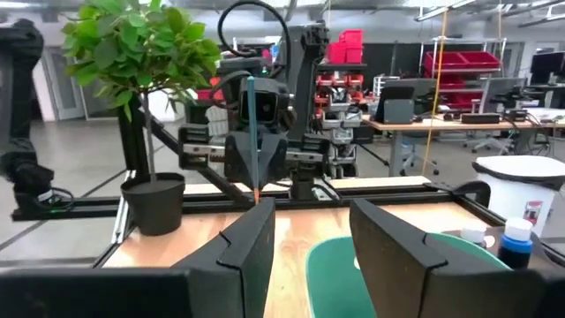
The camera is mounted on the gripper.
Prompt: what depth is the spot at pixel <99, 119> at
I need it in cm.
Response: 542.0 cm.

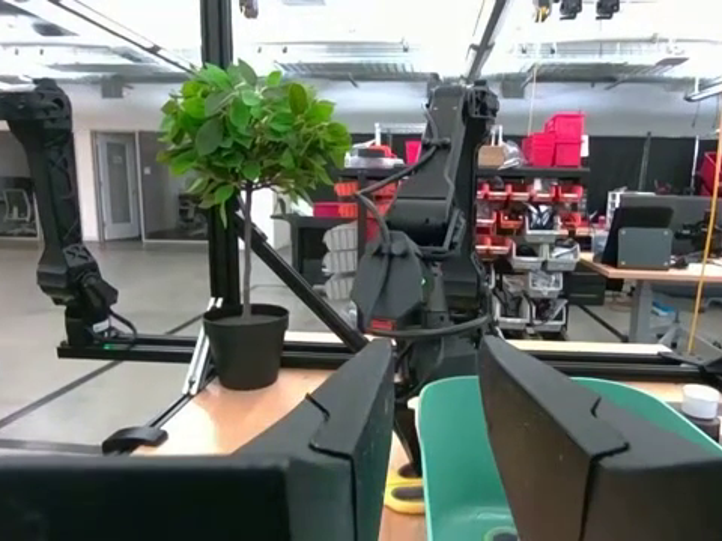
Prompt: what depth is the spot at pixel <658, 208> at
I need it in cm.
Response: 211.1 cm.

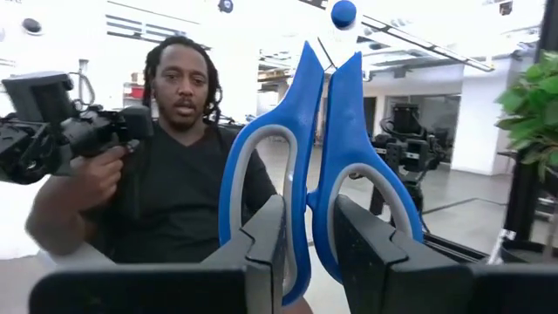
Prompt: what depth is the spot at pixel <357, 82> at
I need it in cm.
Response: 10.2 cm.

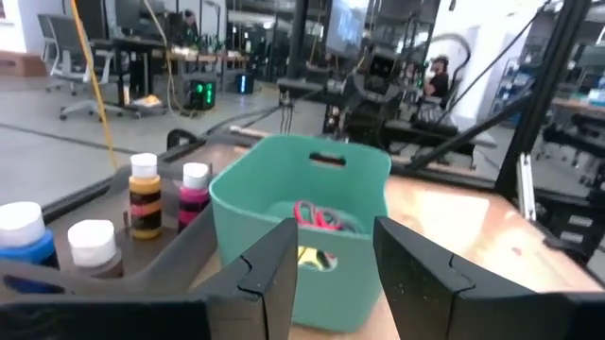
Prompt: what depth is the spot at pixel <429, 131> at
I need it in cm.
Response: 99.2 cm.

